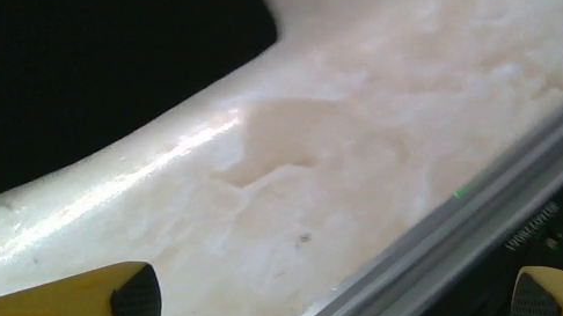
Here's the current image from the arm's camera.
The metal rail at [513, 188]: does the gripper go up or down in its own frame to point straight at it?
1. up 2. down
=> 2.
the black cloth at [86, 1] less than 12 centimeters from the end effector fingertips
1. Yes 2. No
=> 1.
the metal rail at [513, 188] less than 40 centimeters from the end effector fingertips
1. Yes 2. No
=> 1.
